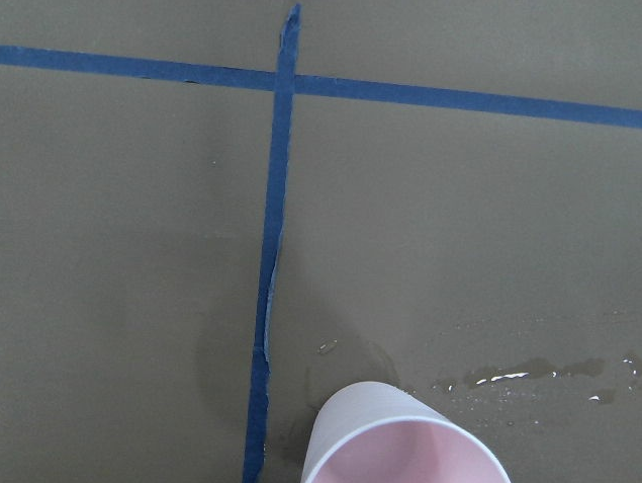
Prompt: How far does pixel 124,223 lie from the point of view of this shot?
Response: Approx. 23.6 cm

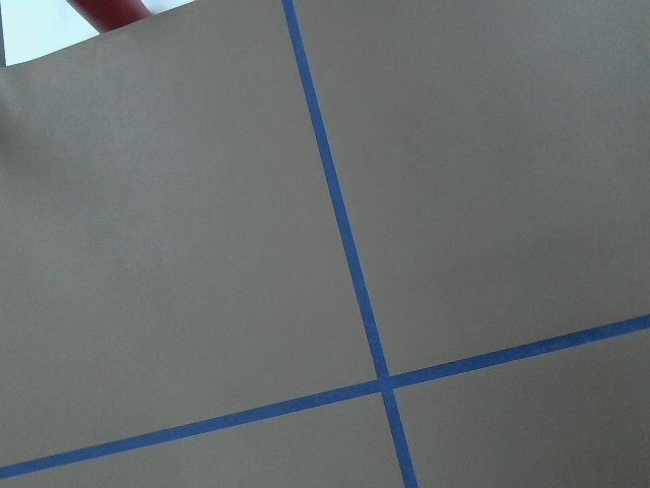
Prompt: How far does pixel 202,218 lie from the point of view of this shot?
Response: Approx. 43.6 cm

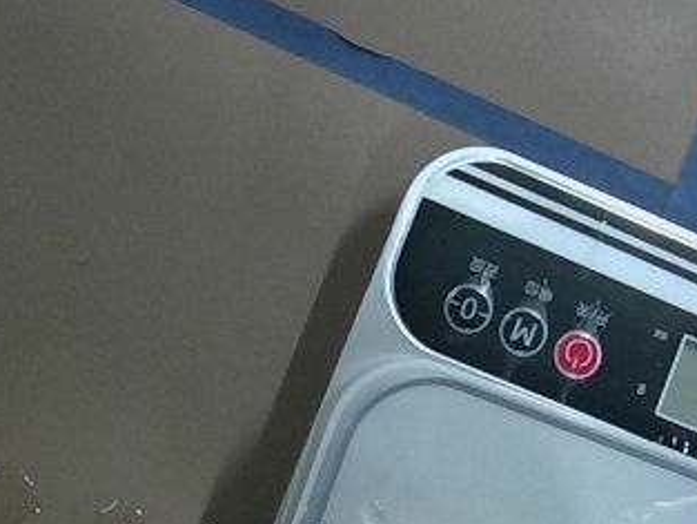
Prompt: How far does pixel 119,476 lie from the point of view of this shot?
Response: Approx. 24.9 cm

